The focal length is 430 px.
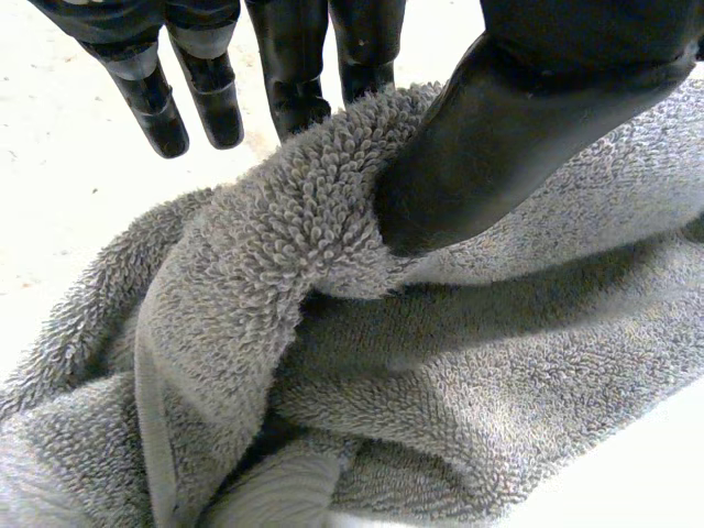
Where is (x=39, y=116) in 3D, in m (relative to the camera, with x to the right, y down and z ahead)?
(-0.403, -0.195, 0.549)

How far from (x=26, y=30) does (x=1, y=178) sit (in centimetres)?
18.5

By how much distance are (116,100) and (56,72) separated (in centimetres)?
7.0

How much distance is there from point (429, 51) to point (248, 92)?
1.152 feet

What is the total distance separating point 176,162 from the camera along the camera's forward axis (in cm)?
63.9

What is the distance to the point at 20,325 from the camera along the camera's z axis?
1.530 ft

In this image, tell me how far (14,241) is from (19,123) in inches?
6.04

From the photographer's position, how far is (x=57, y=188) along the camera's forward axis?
0.579 meters

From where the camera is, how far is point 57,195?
1.906ft

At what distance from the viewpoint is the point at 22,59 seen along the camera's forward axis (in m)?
0.528

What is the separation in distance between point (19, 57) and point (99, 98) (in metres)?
0.090

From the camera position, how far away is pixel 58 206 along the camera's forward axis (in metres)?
0.585

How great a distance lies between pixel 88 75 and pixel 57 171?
0.133 m

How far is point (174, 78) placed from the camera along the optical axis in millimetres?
604

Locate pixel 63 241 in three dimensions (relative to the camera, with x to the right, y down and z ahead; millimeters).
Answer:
(-405, -37, 598)

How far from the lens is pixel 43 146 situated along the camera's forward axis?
0.559m

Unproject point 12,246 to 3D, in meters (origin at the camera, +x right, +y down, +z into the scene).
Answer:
(-0.456, -0.028, 0.573)

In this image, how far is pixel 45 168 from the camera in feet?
1.860
